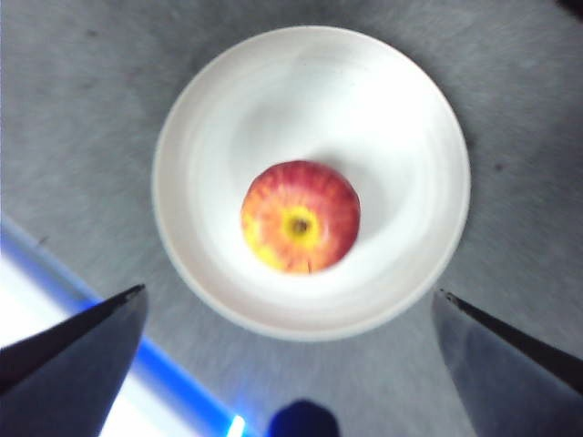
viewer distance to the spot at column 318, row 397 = 29.0 centimetres
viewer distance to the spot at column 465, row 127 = 27.6 centimetres
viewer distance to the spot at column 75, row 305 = 30.9 centimetres
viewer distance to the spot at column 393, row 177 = 28.0 centimetres
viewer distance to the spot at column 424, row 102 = 26.0 centimetres
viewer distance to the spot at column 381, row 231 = 28.2 centimetres
